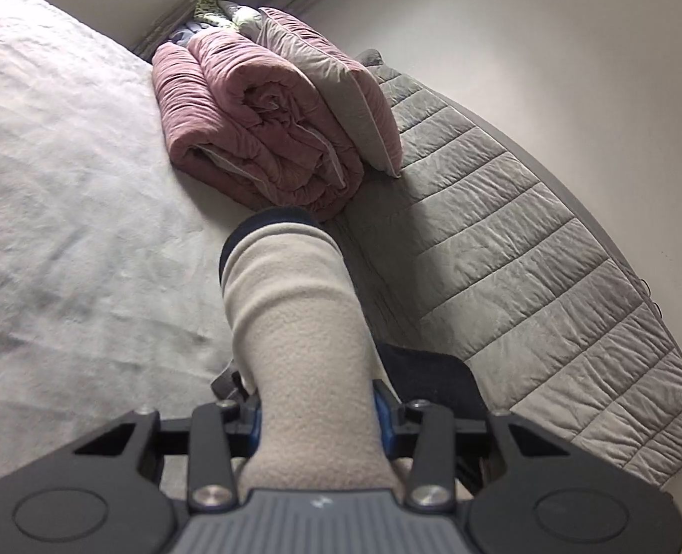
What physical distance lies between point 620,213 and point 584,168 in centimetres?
17.2

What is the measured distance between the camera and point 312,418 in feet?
0.324

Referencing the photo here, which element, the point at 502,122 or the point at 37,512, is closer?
the point at 37,512

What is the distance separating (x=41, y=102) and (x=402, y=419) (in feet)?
2.144

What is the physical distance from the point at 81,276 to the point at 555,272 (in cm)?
91.0

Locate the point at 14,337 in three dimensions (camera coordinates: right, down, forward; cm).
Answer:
(-25.3, 4.3, 20.5)

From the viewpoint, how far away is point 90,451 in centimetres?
6.6

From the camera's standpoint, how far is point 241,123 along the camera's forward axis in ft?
2.384

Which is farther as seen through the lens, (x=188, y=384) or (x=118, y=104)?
(x=118, y=104)

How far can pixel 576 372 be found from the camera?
2.209ft

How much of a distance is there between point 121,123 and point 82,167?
23.2 centimetres

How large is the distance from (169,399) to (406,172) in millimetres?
917

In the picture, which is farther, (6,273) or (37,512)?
(6,273)

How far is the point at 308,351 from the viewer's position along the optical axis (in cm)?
11.8

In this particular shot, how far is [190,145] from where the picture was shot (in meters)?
0.664

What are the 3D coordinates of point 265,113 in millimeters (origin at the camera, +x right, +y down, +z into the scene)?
(-162, -363, 757)

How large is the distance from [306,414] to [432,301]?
0.778 m

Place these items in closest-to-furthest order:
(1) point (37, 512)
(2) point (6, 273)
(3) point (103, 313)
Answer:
(1) point (37, 512) < (2) point (6, 273) < (3) point (103, 313)

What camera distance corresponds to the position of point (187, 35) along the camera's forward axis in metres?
1.345

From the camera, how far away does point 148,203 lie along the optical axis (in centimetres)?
49.6

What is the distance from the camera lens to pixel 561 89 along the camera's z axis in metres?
0.977

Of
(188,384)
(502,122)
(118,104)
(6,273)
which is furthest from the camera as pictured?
(502,122)

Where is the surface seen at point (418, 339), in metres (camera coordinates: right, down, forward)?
(0.176, 0.139, 0.822)
